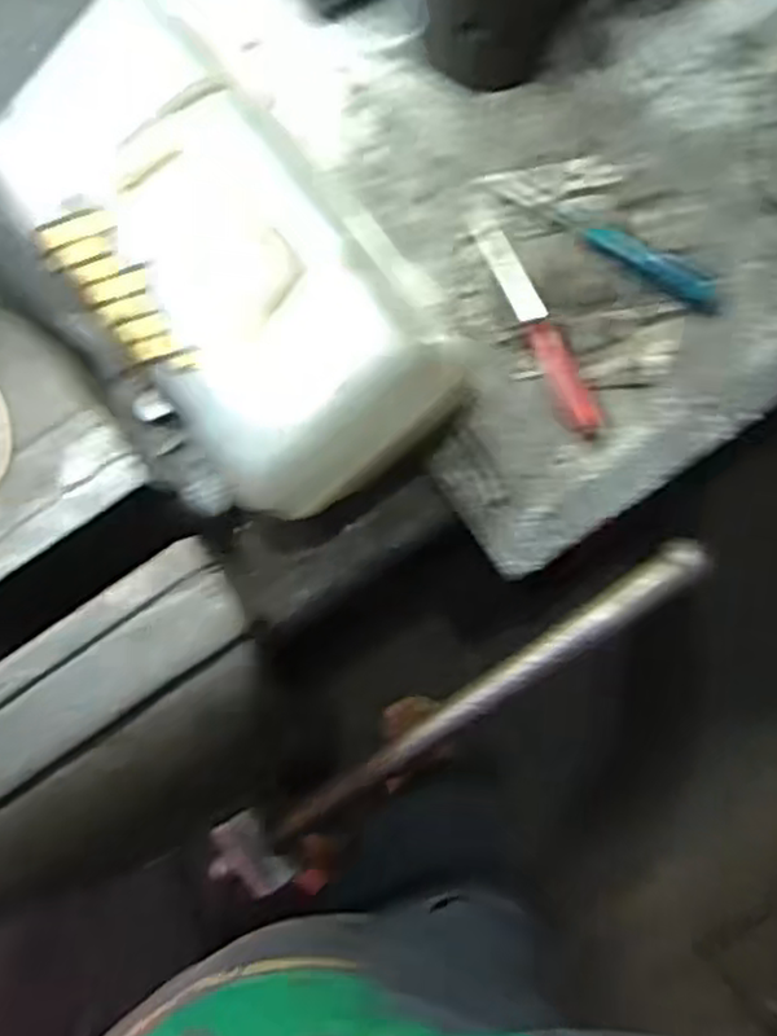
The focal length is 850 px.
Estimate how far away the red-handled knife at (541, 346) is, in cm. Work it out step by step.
Edges: (483, 229), (596, 439)
True size across the line of sight: about 17.3 cm
Size in the image = sqrt((596 - 483)^2 + (439 - 229)^2) = 238 px
Distance from the camera = focal length * true size / size in the image = 850 * 17.3 / 238 = 61.8 cm
